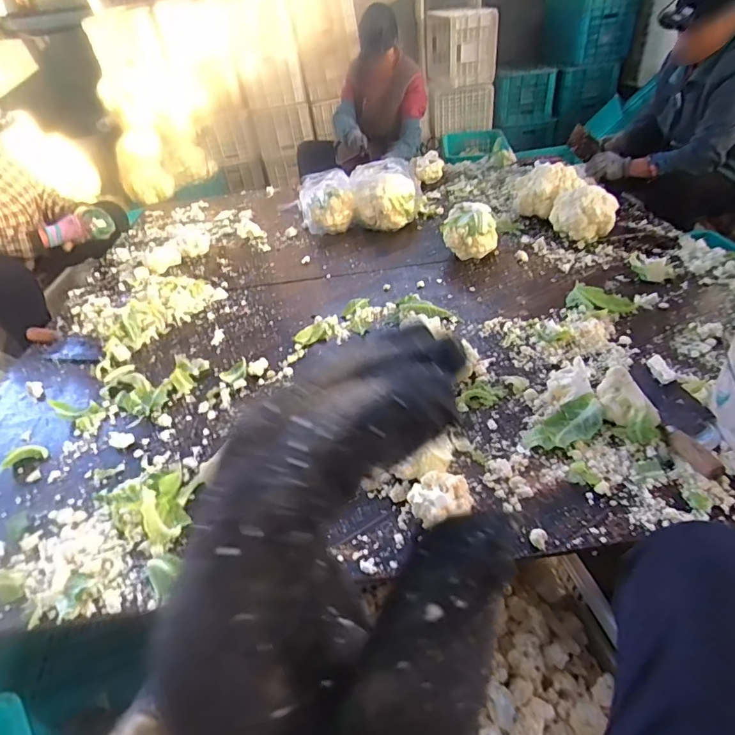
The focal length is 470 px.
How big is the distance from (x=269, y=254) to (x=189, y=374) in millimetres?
622

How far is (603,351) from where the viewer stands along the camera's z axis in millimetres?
975

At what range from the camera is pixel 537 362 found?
973 mm

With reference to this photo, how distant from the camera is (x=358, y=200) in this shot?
1.52m

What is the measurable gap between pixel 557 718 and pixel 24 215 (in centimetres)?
186.6

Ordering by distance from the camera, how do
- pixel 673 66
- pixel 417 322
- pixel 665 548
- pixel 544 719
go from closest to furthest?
pixel 665 548
pixel 544 719
pixel 417 322
pixel 673 66

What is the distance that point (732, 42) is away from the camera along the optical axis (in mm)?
1235

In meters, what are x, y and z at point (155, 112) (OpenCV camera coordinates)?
(-1.037, -1.249, 2.299)

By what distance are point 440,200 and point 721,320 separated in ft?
3.28

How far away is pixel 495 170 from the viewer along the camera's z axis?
1872mm

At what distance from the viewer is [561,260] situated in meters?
1.30

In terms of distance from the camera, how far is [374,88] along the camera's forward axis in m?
1.90

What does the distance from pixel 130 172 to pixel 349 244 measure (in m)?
1.48

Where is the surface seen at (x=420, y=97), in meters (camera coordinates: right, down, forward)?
(0.216, -1.094, 1.903)

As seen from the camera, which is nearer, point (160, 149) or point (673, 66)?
point (673, 66)

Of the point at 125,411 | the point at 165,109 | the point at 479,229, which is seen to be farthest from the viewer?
the point at 165,109

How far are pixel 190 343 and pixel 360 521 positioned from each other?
667 mm

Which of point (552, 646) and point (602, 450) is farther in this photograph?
point (602, 450)

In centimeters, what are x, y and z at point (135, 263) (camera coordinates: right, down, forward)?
(-73.4, -32.8, 148.4)

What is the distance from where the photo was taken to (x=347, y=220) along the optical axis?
5.085 ft

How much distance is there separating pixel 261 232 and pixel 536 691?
1447mm

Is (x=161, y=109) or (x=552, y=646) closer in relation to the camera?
(x=552, y=646)

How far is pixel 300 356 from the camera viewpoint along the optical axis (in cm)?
106.2
